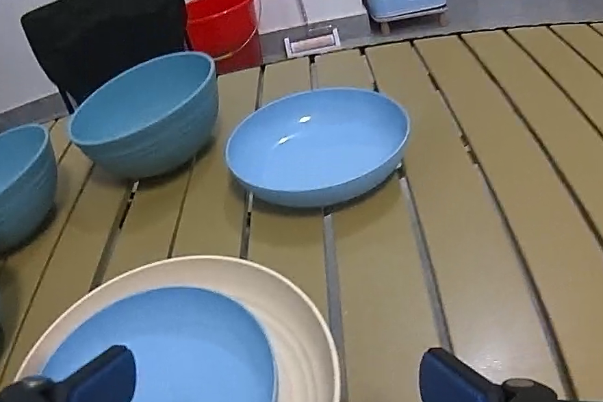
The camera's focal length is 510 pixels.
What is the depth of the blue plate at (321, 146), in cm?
37.9
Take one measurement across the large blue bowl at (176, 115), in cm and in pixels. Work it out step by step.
Actual span ≈ 12.1 cm
Opposite edges: (87, 155), (215, 82)
Apparent span = √((215 − 87)² + (155 − 82)²) = 147 px
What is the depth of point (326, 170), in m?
0.381
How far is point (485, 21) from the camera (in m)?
1.691
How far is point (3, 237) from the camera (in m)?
0.387
